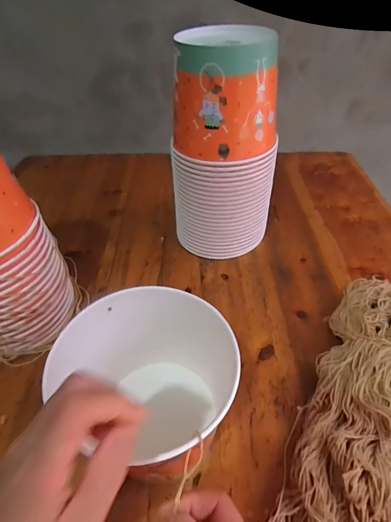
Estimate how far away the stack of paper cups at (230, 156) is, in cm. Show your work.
Edge pixels: (223, 24), (223, 260)
True size ≈ 35.5 cm
Apparent size = 260 - 24 = 236 px
Focal length ≈ 330 px
Distance from the camera = focal length * true size / apparent size = 330 * 35.5 / 236 = 49.6 cm
